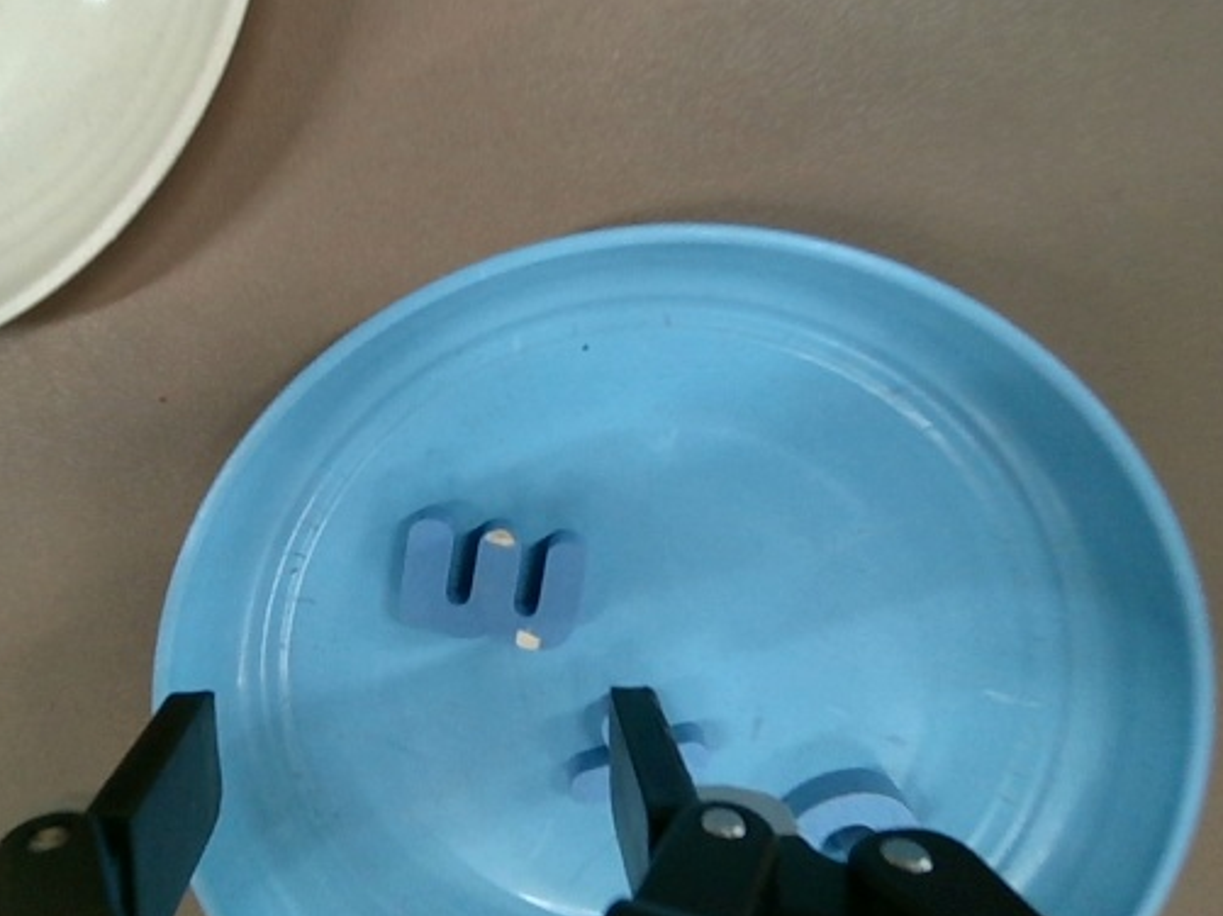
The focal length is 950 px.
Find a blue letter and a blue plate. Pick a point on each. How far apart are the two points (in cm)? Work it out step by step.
Blue letter: at (490, 576), depth ~ 19.3 cm
Blue plate: at (905, 454), depth ~ 18.6 cm
Gap across the image ~ 8.6 cm
Depth gap = 19.3 - 18.6 = 0.7 cm
Total distance = sqrt(gap across the image**2 + depth gap**2) = sqrt(8.6**2 + 0.7**2) = 8.6 cm
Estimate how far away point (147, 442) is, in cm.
20.0
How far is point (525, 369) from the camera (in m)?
0.186
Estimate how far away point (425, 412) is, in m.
0.188
